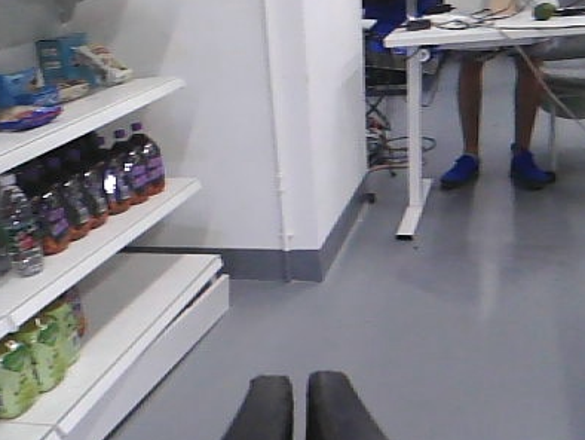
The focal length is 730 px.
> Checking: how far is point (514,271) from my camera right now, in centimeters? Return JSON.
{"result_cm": 240.6}
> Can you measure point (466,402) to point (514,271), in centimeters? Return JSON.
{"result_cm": 77.8}
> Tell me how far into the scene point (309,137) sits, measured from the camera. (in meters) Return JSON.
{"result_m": 2.316}
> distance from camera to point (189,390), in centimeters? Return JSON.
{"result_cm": 190.3}
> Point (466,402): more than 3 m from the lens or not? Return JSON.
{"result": false}
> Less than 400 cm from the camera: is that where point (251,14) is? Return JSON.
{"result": true}
